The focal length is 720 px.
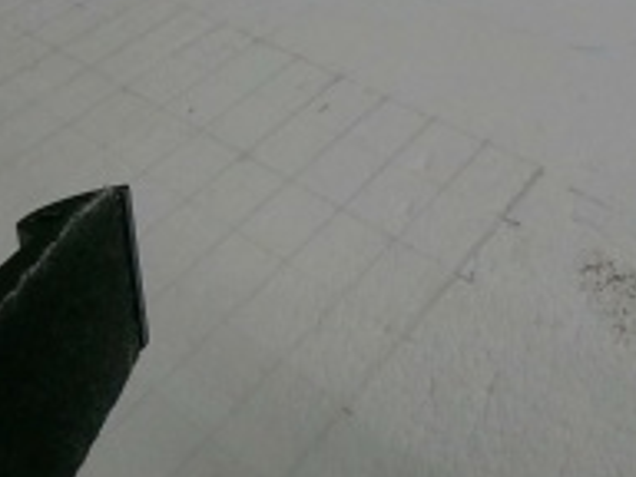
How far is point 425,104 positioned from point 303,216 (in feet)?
0.20

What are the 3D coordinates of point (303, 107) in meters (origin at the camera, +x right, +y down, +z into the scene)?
(-0.004, -0.044, 0.238)

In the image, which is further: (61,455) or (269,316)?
(269,316)

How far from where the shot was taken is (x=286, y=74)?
0.25 metres

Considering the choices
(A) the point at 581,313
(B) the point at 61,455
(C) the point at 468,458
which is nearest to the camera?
(B) the point at 61,455

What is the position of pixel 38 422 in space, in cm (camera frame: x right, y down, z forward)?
(-2.7, 1.8, 7.5)

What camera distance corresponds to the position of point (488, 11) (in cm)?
26.6

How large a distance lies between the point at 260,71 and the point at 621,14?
0.447 feet

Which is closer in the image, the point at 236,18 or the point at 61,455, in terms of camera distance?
the point at 61,455

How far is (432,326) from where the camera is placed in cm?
18.0

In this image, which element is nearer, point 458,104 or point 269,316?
point 269,316

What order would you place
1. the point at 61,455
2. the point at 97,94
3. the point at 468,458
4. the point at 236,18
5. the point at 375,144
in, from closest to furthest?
the point at 61,455
the point at 468,458
the point at 375,144
the point at 97,94
the point at 236,18

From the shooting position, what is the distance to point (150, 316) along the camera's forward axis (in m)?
0.19

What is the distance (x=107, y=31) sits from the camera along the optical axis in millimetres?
278

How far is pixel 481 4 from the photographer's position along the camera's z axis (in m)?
0.27

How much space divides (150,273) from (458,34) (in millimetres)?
141

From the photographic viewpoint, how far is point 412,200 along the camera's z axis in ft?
0.68

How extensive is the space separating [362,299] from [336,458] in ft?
0.14

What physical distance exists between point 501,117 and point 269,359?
0.360 ft

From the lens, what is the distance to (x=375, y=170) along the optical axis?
0.711ft

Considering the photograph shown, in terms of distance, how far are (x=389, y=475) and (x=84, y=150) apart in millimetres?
141

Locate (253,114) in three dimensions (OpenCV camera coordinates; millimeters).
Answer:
(-21, -41, 238)

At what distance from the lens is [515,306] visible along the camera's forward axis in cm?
18.1
